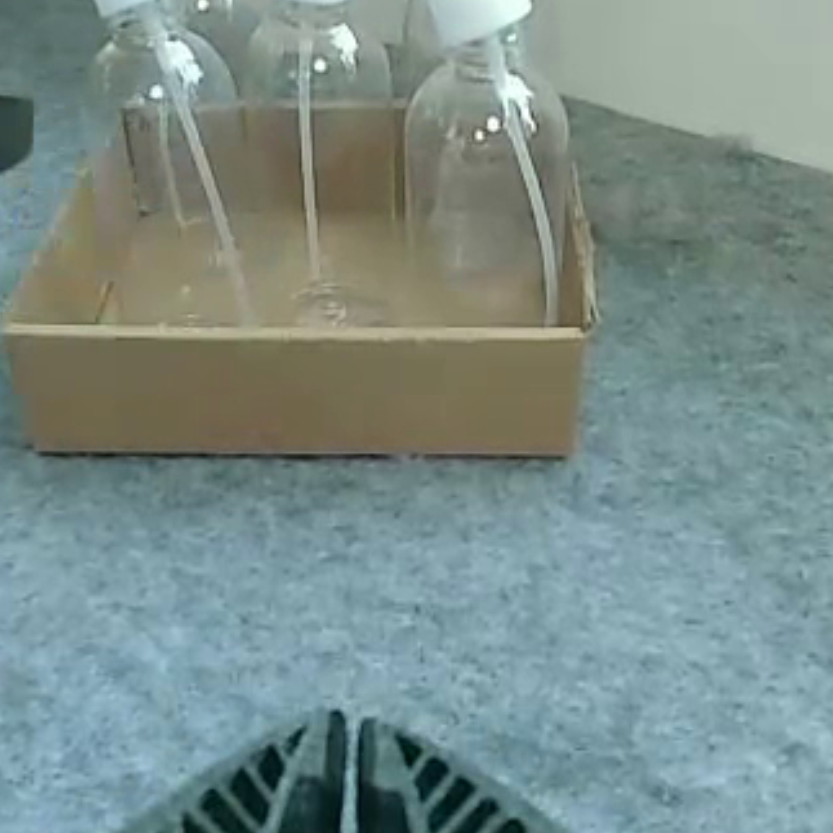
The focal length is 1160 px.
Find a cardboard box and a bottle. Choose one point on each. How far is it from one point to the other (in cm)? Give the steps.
Cardboard box: pixel (109, 377), depth ≈ 30.3 cm
Bottle: pixel (488, 132), depth ≈ 28.1 cm
Gap in the image plane ≈ 11.3 cm
Depth gap = 30.3 - 28.1 = 2.2 cm
Straight-line distance = √(gap in the image plane² + depth gap²) = √(11.3² + 2.2²) = 11.5 cm
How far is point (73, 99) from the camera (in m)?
0.516
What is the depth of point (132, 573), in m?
0.288
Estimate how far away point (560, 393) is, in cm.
30.5
